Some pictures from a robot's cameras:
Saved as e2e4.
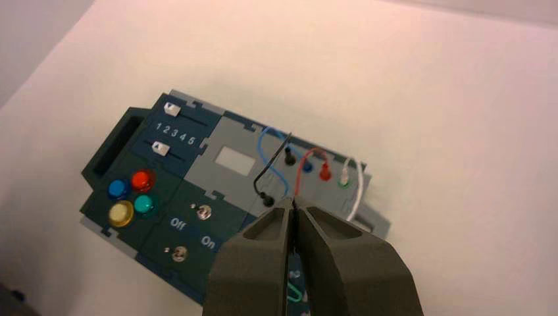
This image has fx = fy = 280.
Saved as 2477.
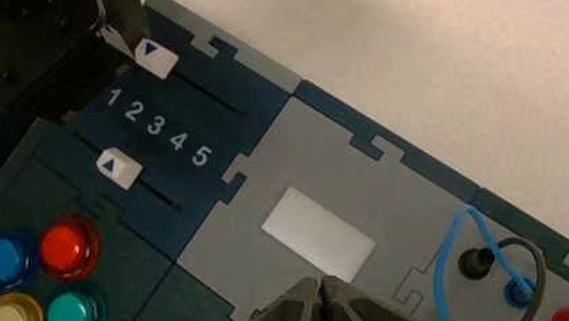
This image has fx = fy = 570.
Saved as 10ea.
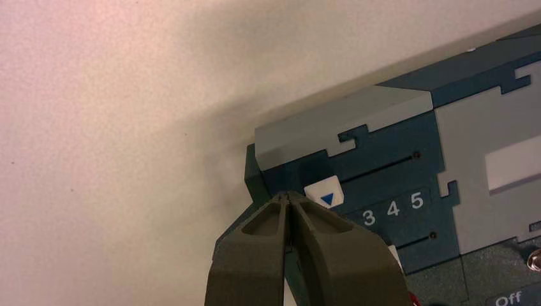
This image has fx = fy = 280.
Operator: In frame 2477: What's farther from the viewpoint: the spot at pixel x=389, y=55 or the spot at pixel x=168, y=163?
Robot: spot at pixel x=389, y=55
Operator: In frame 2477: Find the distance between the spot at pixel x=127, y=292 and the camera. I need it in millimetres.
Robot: 271
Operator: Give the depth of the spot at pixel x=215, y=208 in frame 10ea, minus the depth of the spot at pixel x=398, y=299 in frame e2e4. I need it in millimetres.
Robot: 178
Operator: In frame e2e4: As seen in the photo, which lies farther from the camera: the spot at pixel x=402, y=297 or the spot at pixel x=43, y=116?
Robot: spot at pixel x=43, y=116
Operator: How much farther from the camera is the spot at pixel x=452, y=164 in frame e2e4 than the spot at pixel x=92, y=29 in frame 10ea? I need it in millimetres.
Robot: 184
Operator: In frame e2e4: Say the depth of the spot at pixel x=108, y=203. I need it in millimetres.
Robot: 356
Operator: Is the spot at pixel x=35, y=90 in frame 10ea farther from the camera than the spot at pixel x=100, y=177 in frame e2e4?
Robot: no
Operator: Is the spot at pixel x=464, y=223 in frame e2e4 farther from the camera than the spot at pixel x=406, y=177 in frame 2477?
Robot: yes
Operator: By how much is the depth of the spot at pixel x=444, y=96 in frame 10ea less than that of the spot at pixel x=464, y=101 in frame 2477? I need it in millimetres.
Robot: 206
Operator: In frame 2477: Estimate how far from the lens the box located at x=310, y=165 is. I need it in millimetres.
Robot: 271
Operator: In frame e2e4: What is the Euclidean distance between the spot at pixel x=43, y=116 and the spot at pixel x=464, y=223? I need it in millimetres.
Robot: 755
